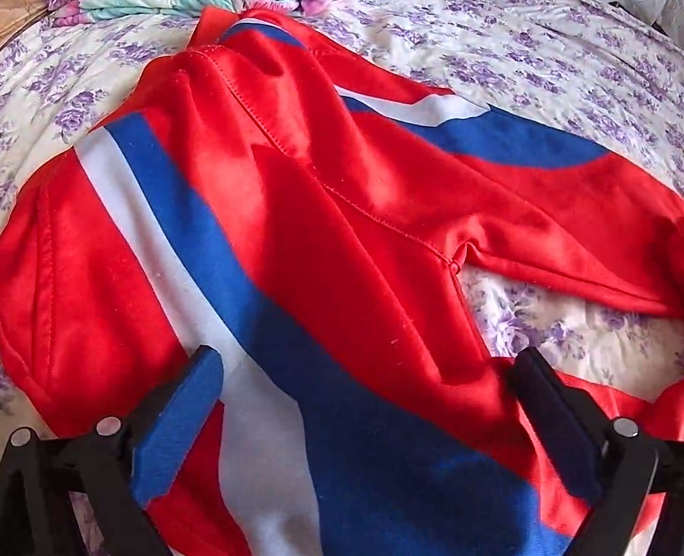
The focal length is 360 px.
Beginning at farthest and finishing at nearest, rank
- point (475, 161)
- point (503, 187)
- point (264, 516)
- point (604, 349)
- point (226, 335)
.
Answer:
1. point (475, 161)
2. point (503, 187)
3. point (604, 349)
4. point (226, 335)
5. point (264, 516)

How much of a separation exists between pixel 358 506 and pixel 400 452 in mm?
21

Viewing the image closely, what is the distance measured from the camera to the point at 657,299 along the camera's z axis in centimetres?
15.4

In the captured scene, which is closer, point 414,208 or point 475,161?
point 414,208

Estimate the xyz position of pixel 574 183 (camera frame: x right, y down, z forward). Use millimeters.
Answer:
(159, -62, 203)

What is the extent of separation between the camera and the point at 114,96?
0.628 feet

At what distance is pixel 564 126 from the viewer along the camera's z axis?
26.2cm

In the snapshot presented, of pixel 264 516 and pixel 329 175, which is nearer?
pixel 264 516

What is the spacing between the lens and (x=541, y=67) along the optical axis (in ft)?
1.158

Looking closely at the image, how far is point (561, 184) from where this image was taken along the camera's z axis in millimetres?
201

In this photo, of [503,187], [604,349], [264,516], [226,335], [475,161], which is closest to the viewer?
[264,516]

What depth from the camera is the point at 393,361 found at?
106mm

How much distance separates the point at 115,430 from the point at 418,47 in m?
0.379

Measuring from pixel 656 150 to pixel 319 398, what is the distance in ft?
1.515

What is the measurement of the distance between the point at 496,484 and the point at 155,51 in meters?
0.355

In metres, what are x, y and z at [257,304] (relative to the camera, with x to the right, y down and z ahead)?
(-0.028, 0.009, 0.118)

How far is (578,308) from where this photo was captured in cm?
15.4

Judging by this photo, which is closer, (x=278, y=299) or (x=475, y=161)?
(x=278, y=299)

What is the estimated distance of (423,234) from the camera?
5.88 inches

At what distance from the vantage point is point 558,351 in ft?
0.466

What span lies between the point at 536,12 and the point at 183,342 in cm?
68.0

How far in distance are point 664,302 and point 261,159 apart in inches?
9.34

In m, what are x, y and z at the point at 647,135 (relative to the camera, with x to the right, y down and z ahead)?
(0.387, -0.175, 0.307)
